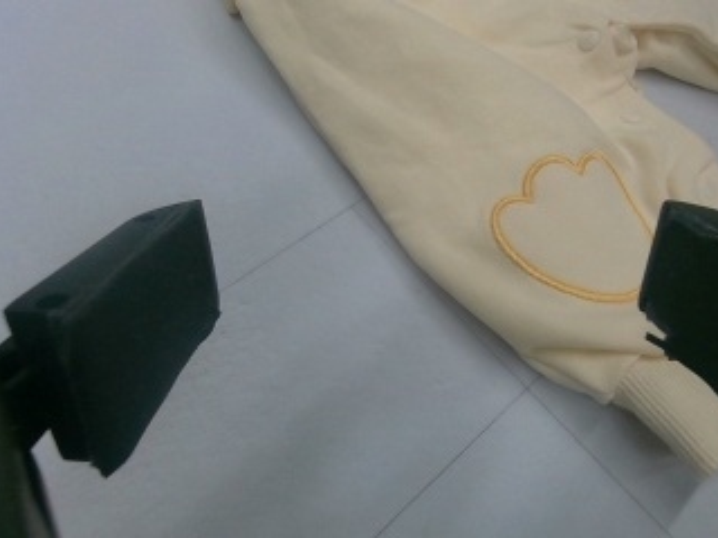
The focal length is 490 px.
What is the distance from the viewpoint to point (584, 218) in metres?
0.16

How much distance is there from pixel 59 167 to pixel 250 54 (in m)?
0.10

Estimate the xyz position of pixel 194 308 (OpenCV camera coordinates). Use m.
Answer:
(-0.029, 0.007, 0.088)

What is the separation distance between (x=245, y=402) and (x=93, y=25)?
0.656 ft

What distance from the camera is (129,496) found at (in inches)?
5.54

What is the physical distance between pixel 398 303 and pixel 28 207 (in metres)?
0.14

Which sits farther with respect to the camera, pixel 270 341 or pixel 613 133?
pixel 613 133

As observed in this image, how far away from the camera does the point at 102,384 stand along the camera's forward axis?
0.223 feet

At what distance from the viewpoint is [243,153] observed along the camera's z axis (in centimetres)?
20.2

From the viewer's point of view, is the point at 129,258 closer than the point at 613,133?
Yes

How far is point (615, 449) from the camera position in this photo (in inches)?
5.75

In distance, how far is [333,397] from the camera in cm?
15.4

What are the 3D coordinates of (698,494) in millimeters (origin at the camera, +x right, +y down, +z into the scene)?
(103, 69, 140)

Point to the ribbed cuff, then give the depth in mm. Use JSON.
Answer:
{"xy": [676, 409], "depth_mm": 130}

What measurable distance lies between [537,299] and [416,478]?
0.07m

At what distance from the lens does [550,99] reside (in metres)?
0.18

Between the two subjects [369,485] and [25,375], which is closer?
[25,375]

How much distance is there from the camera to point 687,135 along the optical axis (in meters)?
0.18
